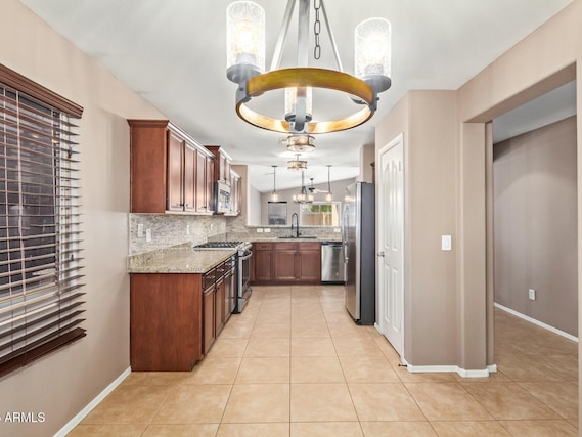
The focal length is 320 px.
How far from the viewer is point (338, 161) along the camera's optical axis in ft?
20.3

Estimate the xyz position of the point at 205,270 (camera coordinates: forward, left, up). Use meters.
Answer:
(2.83, 0.76, -0.46)

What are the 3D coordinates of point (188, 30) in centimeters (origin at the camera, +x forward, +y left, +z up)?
(194, 62, 114)

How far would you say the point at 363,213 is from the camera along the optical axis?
12.8 feet

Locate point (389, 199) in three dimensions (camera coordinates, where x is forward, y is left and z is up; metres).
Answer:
(3.46, -1.08, 0.21)

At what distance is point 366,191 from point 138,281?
2.67 metres

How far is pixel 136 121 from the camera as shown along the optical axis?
2.77m

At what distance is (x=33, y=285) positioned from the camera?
6.19ft

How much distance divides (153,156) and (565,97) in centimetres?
380

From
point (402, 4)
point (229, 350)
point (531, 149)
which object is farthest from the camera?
point (531, 149)

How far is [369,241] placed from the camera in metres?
3.89

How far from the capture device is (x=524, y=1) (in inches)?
64.1

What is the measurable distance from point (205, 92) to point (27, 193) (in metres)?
1.66

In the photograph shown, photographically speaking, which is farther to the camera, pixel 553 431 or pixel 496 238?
pixel 496 238

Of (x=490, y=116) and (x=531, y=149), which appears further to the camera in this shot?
(x=531, y=149)

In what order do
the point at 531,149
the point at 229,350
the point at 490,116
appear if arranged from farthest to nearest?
the point at 531,149
the point at 229,350
the point at 490,116

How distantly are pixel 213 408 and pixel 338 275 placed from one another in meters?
4.18

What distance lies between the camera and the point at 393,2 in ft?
5.42

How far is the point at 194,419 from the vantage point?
214 centimetres

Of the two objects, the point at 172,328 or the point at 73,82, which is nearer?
the point at 73,82

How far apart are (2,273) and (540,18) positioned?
315 cm

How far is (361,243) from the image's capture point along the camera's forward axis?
393 centimetres

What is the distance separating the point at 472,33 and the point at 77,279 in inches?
117
